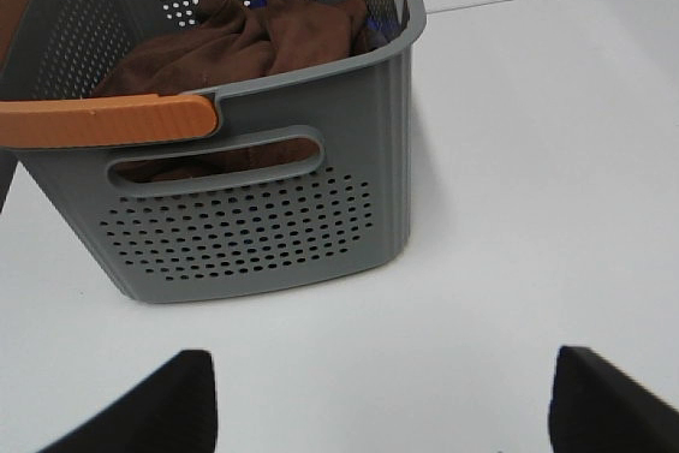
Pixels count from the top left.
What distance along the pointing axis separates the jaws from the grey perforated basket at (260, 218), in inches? 10.3
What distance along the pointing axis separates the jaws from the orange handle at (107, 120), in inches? 8.1
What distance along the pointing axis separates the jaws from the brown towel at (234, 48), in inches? 16.2
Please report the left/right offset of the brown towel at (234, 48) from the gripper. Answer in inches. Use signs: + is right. -4.5
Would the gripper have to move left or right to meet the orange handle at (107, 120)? left
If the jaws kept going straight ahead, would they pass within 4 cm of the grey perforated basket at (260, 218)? no
